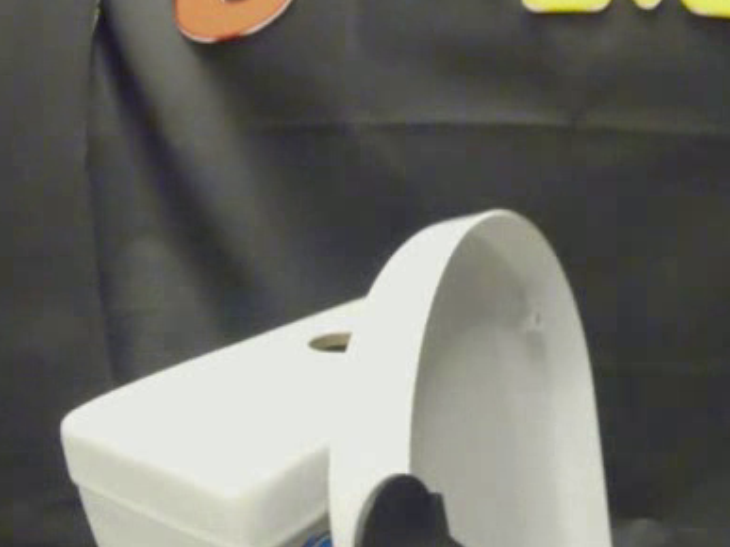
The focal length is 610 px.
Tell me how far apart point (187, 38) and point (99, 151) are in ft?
1.038

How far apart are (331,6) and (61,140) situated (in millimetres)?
606

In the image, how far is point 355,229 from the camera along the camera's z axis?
3.195 ft

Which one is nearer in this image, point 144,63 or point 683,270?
point 683,270

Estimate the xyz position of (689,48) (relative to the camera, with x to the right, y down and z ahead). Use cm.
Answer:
(42.9, -38.2, 71.1)

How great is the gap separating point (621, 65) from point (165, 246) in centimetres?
88.4

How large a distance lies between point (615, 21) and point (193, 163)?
0.758 meters

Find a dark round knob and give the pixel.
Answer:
(408, 546)

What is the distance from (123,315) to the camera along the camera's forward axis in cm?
117.8

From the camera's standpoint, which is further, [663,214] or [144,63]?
[144,63]

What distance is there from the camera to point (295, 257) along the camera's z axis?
102.6cm

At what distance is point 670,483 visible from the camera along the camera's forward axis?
781 millimetres

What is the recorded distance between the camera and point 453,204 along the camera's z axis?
89.9 cm

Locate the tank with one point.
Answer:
(204, 464)

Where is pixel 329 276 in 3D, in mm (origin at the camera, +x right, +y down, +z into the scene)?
(-59, 4, 999)

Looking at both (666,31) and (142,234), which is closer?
(666,31)

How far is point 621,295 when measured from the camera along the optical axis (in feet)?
2.625

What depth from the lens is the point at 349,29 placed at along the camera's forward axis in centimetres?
95.7

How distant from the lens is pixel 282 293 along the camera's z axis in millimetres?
1030
